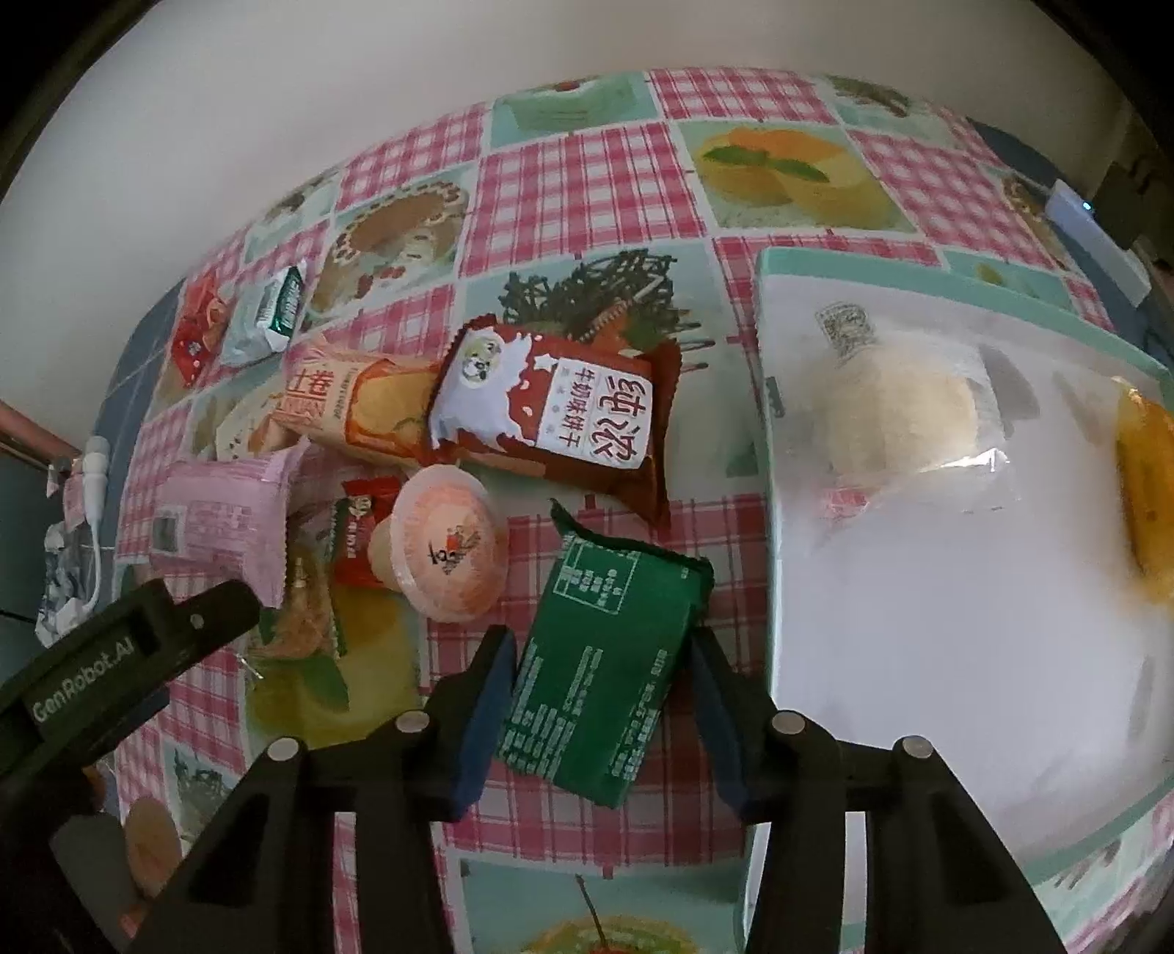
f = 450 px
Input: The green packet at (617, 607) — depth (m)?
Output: The green packet at (617, 607) appears at a camera distance of 0.110 m.
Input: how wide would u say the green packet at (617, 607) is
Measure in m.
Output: For the green packet at (617, 607), the width is 0.037 m.
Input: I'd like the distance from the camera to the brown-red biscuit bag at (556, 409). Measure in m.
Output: The brown-red biscuit bag at (556, 409) sits 0.126 m from the camera.
